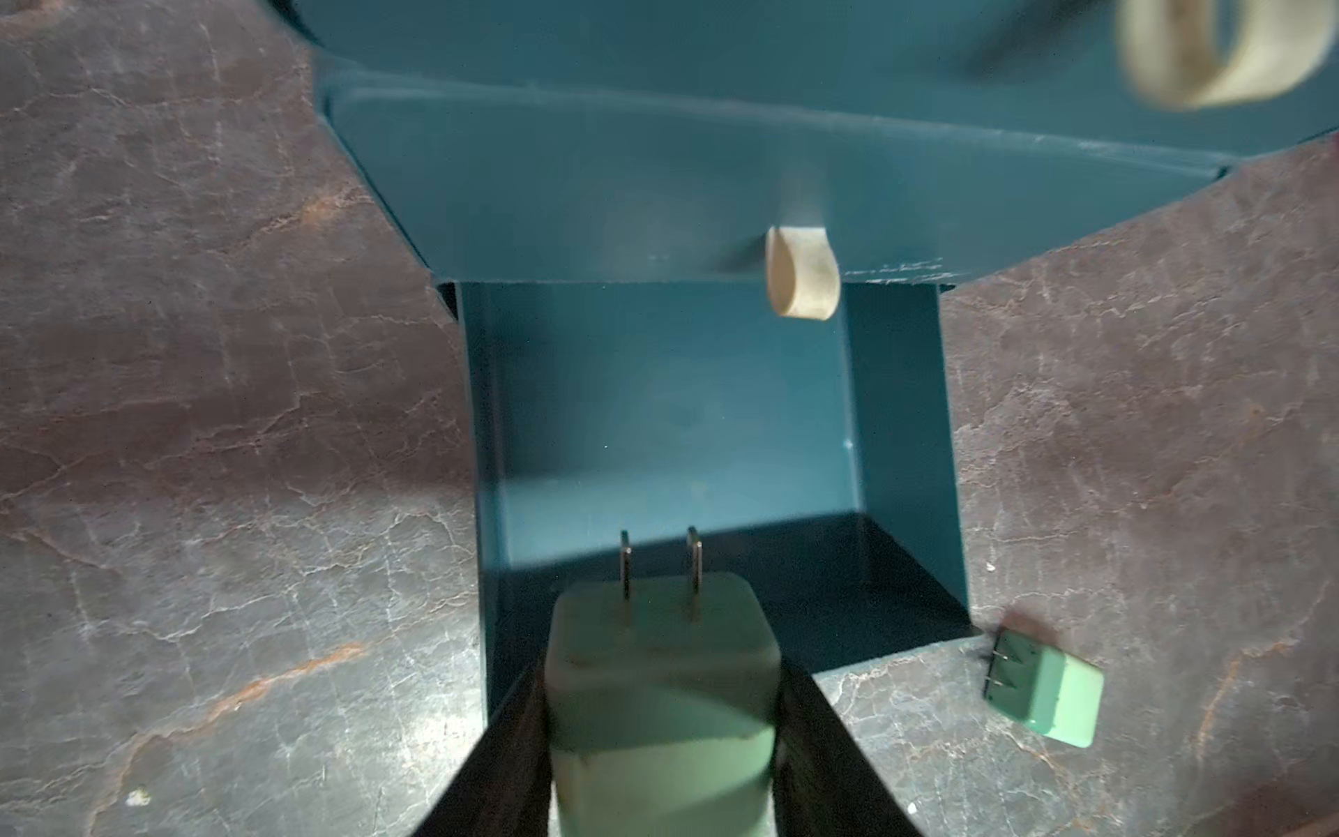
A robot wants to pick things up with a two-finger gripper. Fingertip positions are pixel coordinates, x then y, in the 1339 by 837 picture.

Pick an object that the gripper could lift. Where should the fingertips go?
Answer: [[998, 754], [1046, 607]]

